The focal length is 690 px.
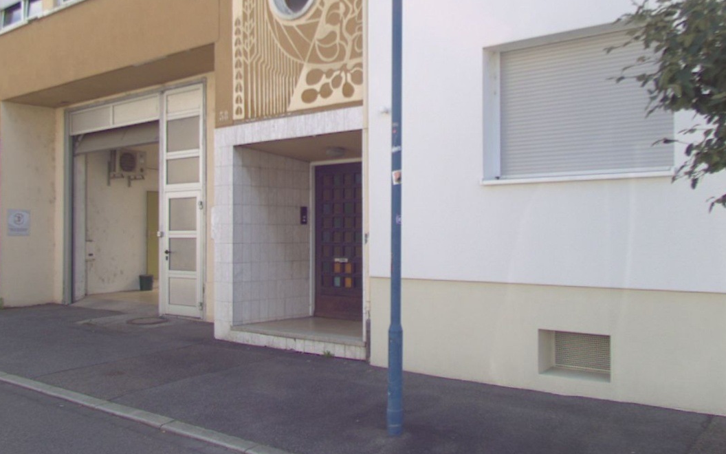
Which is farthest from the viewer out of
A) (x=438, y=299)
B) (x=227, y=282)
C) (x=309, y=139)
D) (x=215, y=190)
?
(x=215, y=190)

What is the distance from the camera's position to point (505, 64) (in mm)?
6771

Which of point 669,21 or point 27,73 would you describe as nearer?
point 669,21

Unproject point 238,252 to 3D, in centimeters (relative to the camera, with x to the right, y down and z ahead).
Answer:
(-164, 33, 895)

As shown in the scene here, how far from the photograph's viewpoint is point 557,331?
6.49 meters

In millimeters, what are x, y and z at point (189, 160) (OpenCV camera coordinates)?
(-2882, -1070, 11271)

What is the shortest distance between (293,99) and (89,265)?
8.26 meters

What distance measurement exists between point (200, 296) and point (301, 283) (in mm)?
2145

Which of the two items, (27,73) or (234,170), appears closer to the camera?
(234,170)

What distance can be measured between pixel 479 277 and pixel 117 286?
10.7m

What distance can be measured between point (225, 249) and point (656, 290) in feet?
22.2

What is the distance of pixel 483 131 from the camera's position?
660 cm

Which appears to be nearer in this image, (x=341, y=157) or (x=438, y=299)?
(x=438, y=299)

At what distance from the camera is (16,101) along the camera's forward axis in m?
13.0

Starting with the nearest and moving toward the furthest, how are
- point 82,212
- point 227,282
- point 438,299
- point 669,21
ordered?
point 669,21 → point 438,299 → point 227,282 → point 82,212

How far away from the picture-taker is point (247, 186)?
9.05 m

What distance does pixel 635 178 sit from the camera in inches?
227

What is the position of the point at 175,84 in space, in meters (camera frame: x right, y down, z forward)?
(-3.19, -2.35, 11.50)

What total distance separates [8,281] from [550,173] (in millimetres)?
11075

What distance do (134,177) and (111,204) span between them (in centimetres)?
82

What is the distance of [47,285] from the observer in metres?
13.7

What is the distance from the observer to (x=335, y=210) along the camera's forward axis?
34.7ft

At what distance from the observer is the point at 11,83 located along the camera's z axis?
12744 millimetres
